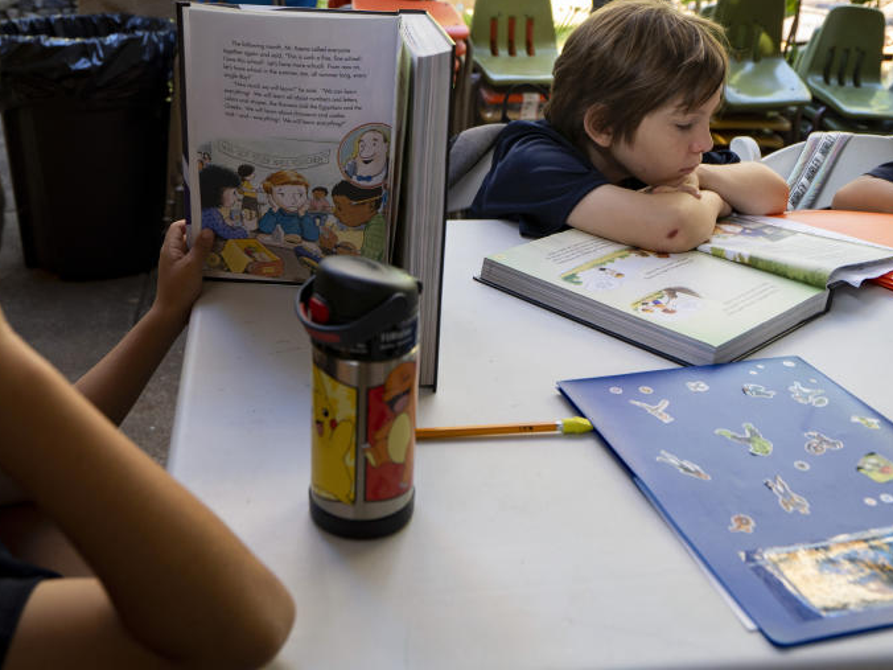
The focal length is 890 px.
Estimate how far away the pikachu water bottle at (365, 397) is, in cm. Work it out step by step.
Opposite edges: (360, 257), (351, 539)
Actual size parallel to the image plane ≈ 20.8 cm
Size in pixels = sqrt((360 - 351)^2 + (539 - 257)^2) = 282 px
Distance from the camera = focal length * actual size / size in pixels = 890 * 20.8 / 282 = 65.6 cm
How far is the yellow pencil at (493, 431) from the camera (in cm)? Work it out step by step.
Opposite edges: (416, 437), (591, 424)
Actual size parallel to the image plane ≈ 16.7 cm
Size in pixels = sqrt((591 - 416)^2 + (437 - 424)^2) = 175 px
Distance from the camera = focal length * actual size / size in pixels = 890 * 16.7 / 175 = 84.9 cm
